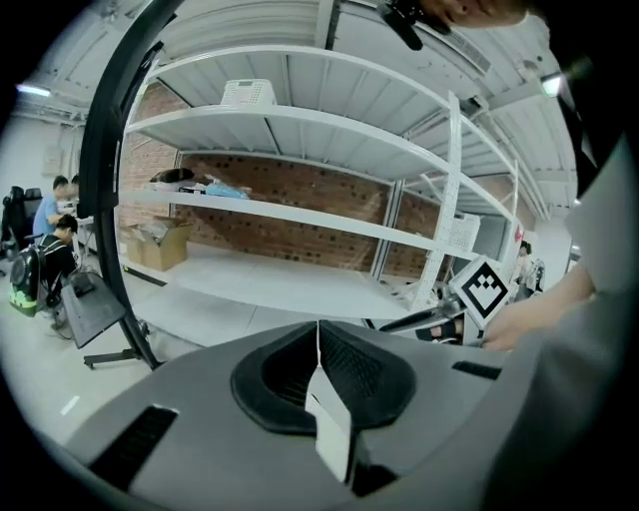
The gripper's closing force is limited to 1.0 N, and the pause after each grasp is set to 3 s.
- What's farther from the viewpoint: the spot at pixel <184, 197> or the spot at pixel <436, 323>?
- the spot at pixel <184, 197>
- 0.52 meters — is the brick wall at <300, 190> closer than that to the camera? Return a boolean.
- false
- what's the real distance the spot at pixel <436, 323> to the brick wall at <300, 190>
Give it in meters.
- 1.211 meters
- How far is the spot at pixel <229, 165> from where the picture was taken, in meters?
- 1.061 meters
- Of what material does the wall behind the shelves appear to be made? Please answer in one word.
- Brick
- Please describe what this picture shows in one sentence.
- A fisheye view shows a gripper with dark pads around a thin white object in front of a large white shelving unit, with people in the background at the left.
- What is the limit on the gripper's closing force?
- The closing force is limited to 1.0 N.
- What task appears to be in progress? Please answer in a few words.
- Gripping a thin white object
